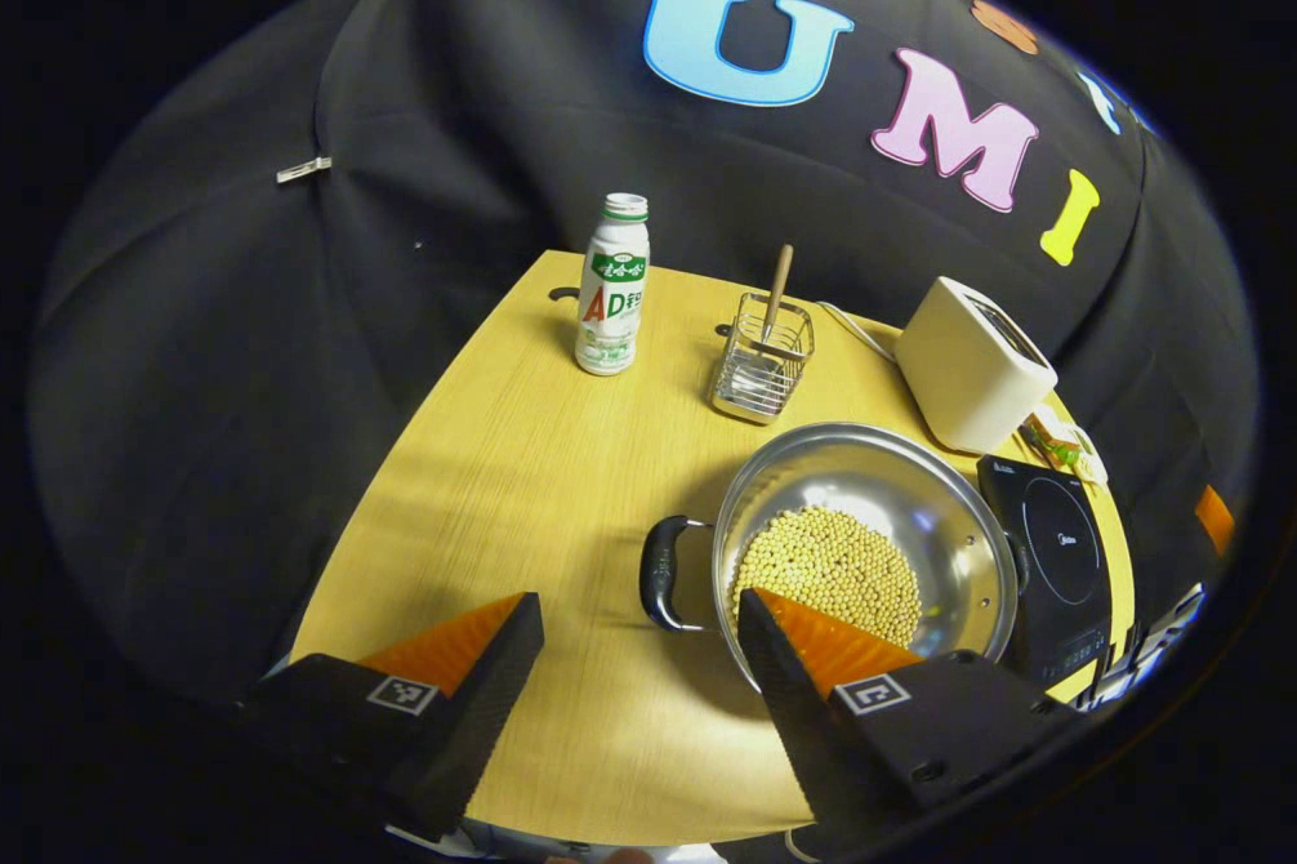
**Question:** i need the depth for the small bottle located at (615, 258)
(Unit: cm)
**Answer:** 31.9 cm or so.

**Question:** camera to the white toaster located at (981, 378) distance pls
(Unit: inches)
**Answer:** About 14.2 in.

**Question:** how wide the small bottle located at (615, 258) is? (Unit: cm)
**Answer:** Just about 5.4 cm.

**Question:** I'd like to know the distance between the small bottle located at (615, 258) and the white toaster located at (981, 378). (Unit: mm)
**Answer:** I get 430 mm.

